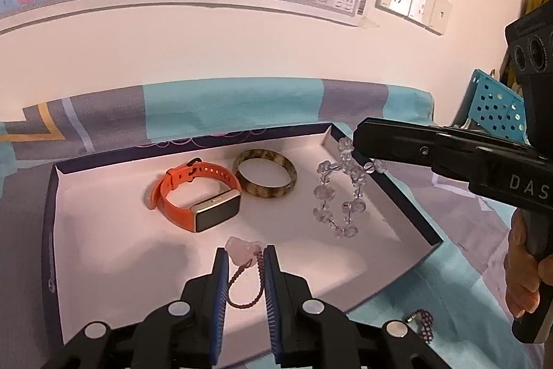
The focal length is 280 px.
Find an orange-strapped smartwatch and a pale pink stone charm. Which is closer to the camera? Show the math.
Orange-strapped smartwatch: at (219, 208), depth ≈ 20.3 cm
Pale pink stone charm: at (242, 252), depth ≈ 12.5 cm
Compare the depths: 12.5 < 20.3
Closer to the camera: pale pink stone charm
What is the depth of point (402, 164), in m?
0.327
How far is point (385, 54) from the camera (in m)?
0.407
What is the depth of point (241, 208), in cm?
23.1
